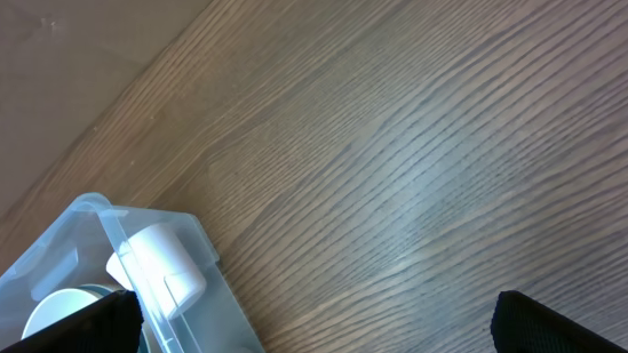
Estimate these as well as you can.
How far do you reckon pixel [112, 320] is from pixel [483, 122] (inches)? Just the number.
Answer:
12.9
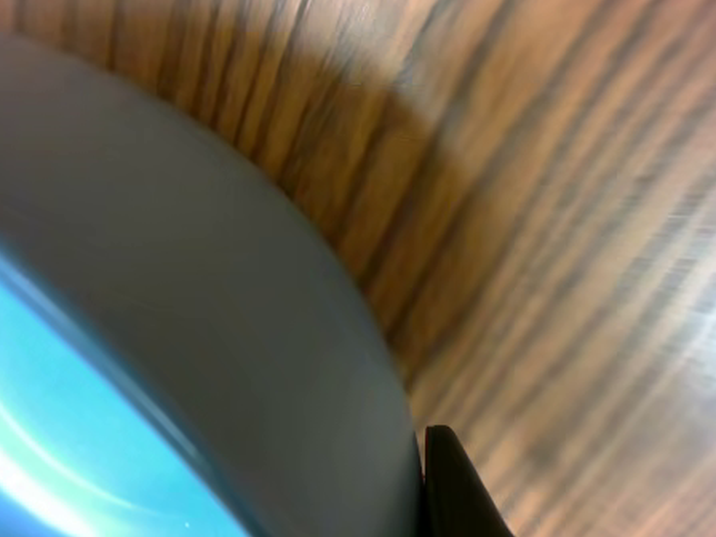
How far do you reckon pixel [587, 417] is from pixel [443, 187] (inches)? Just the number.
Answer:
2.3
